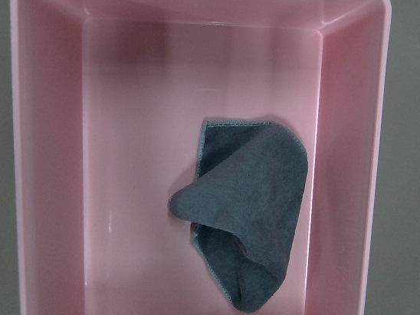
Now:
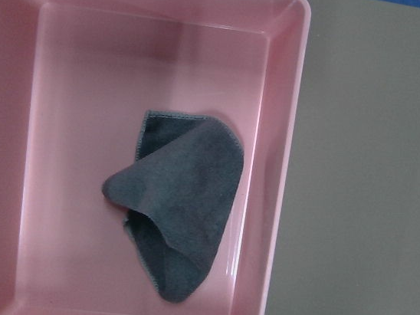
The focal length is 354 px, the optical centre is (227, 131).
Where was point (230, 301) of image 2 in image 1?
[302, 303]
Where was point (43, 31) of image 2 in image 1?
[88, 49]
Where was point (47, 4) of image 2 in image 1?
[89, 18]
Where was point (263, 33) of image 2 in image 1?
[316, 30]
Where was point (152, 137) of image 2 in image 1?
[212, 148]
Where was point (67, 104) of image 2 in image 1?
[120, 123]
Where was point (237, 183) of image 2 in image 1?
[302, 186]
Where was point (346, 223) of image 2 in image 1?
[411, 213]
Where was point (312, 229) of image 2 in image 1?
[378, 223]
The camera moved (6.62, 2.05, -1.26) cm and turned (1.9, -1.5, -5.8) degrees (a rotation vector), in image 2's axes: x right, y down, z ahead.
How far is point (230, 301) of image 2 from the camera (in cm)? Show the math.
Same point in image 1: (302, 303)
Lens distortion: small
Corrected for the turn = (302, 303) rotated by (-1.9, 1.5, 5.8) degrees = (294, 326)
Shift in x = 294 − 230 = 64 px
Pixels from centre = 294 − 227 = 67 px
Depth = (focal length × move right − pixels from centre × move ahead) ÷ shift = (354 × 6.62 − 67 × (-1.26)) ÷ 64 = (2343.48 − (-84.42)) ÷ 64 = 2427.9 ÷ 64 = 37.9 cm
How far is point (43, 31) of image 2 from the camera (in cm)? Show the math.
Same point in image 1: (88, 49)
Lens distortion: small
Corrected for the turn = (88, 49) rotated by (-1.9, 1.5, 5.8) degrees = (108, 49)
Shift in x = 108 − 43 = 65 px
Pixels from centre = 108 − 227 = -119 px
Depth = (focal length × move right − pixels from centre × move ahead) ÷ shift = (354 × 6.62 − (-119) × (-1.26)) ÷ 65 = (2343.48 − 149.94) ÷ 65 = 2193.54 ÷ 65 = 33.7 cm
